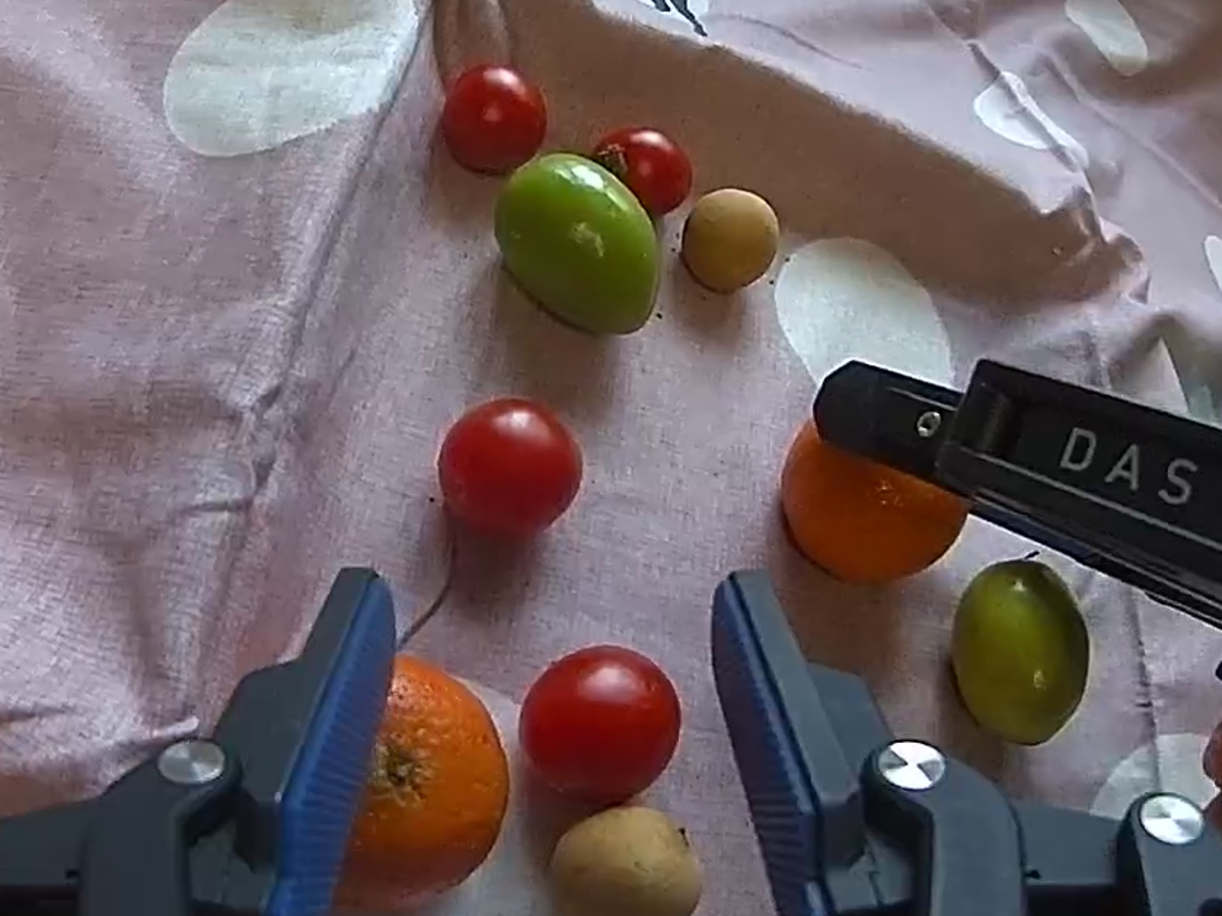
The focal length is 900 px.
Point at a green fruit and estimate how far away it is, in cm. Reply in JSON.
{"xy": [574, 235], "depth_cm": 19.9}
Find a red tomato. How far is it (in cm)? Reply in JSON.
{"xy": [599, 715], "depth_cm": 14.3}
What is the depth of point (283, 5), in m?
0.21
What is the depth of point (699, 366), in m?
0.23
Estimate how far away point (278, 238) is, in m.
0.16
